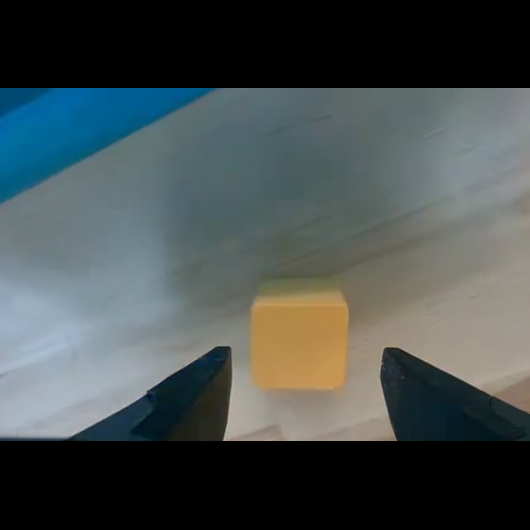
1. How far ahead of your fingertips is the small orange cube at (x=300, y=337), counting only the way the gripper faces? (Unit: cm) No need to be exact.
approximately 1 cm
